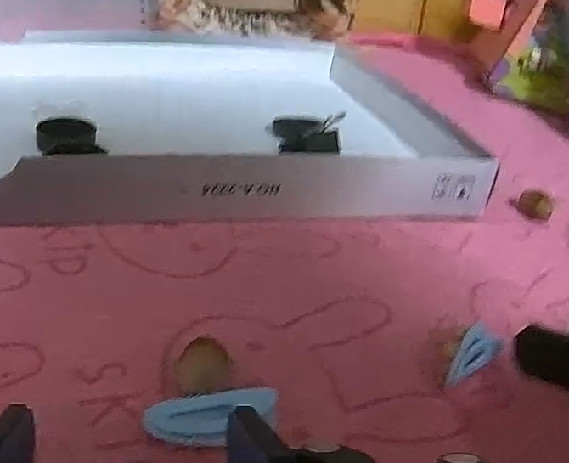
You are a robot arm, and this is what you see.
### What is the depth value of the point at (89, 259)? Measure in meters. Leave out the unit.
0.254

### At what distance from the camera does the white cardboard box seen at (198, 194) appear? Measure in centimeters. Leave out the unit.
28.5

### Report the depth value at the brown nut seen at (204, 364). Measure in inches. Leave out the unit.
8.1

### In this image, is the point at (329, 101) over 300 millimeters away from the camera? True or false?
True

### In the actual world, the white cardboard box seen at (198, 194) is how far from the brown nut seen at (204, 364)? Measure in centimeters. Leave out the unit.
10.1

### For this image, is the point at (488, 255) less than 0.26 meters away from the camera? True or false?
False

